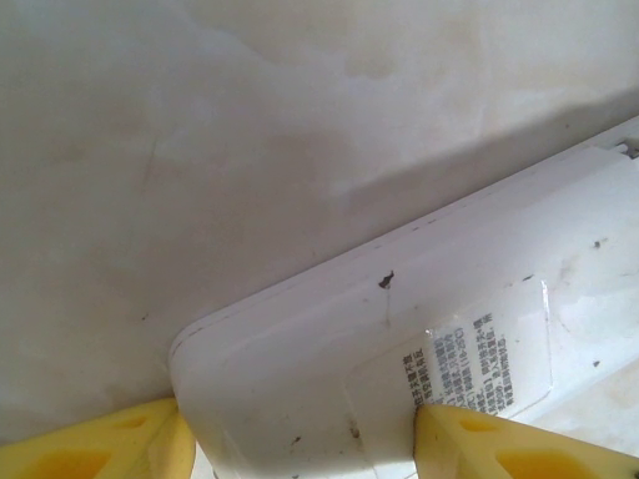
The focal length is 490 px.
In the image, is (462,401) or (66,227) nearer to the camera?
(66,227)

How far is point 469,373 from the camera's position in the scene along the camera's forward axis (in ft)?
0.299

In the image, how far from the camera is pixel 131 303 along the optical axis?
80 millimetres

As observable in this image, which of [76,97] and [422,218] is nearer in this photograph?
[76,97]

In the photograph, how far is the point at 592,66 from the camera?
102mm

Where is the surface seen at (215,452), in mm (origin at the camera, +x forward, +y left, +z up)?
(79, 17, -35)

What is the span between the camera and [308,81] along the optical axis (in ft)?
0.262

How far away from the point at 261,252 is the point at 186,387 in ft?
0.084

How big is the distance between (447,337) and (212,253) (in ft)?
0.141

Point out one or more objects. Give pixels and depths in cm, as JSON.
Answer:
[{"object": "white plastic remote control", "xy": [407, 299], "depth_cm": 8.2}]

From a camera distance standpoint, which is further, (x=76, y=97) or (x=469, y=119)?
(x=469, y=119)

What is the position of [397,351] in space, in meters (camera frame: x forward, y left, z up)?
(0.083, -0.013, -0.019)

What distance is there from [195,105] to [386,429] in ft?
0.209

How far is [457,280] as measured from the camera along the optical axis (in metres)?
0.084

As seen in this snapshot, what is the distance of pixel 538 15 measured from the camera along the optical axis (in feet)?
0.304

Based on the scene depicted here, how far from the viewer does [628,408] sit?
15.0 cm

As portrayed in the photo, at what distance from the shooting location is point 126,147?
0.072 metres
